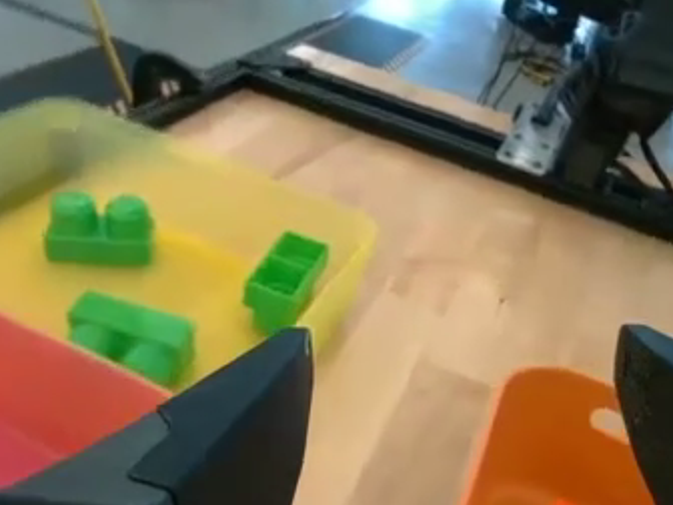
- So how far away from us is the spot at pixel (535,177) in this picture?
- The depth is 619 mm.
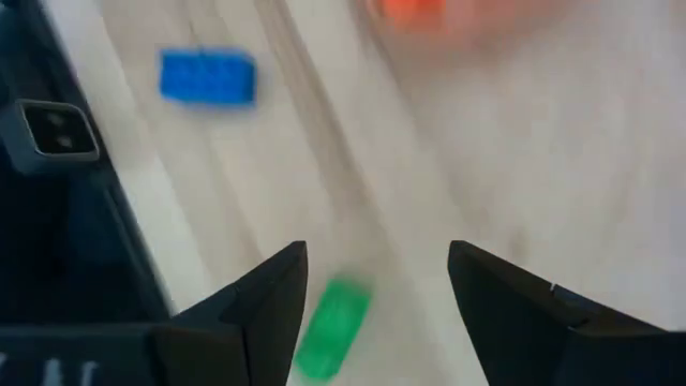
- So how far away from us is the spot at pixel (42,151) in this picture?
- The depth is 231 mm.
